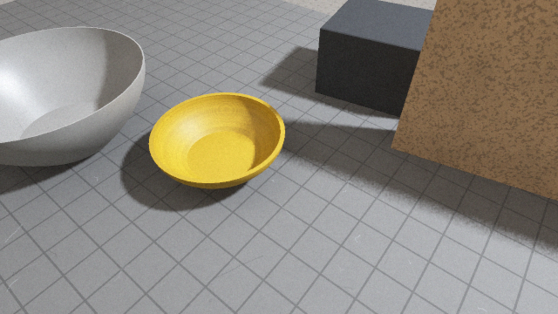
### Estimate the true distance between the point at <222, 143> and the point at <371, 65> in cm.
15.1

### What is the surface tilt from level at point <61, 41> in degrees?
71

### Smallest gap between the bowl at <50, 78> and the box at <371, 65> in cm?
15.6

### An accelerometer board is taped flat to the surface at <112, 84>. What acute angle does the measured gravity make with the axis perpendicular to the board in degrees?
49

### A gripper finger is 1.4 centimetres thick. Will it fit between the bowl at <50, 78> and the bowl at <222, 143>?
Yep.

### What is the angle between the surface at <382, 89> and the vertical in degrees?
0

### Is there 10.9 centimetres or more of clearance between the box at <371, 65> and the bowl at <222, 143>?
Nope.

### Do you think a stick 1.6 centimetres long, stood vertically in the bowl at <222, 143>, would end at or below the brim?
Yep.

